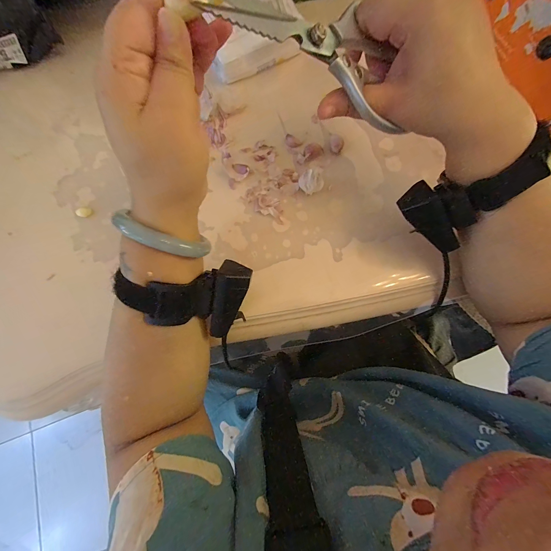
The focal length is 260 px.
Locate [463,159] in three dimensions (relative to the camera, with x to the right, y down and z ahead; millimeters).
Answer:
(151, -94, 214)

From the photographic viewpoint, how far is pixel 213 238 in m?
0.308

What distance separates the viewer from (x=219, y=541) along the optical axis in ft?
0.594

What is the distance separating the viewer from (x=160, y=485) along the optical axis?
8.06 inches

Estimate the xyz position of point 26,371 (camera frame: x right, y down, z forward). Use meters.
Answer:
(-0.276, 0.107, 0.293)

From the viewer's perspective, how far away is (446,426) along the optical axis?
0.258 meters

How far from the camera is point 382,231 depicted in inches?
11.98

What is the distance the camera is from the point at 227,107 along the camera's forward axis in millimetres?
342

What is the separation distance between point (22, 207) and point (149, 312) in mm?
260

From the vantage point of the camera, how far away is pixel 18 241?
31.0 centimetres

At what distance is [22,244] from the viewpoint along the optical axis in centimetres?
30.9

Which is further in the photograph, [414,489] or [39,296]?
[39,296]

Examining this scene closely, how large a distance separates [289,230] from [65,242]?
262 millimetres

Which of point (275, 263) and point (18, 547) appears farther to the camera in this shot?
point (18, 547)

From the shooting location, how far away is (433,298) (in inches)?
12.05

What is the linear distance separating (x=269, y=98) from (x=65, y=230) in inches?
11.89

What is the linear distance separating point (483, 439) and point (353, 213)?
244mm

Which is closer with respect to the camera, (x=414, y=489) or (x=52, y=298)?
(x=414, y=489)

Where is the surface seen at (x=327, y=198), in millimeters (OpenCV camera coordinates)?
(62, -92, 316)

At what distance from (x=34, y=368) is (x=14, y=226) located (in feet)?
0.553

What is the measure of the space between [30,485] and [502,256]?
160.8 centimetres

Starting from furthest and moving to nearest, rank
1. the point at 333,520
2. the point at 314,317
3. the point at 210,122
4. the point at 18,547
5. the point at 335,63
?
the point at 18,547 → the point at 210,122 → the point at 314,317 → the point at 333,520 → the point at 335,63

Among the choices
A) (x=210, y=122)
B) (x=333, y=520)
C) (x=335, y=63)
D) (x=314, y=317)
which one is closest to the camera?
(x=335, y=63)
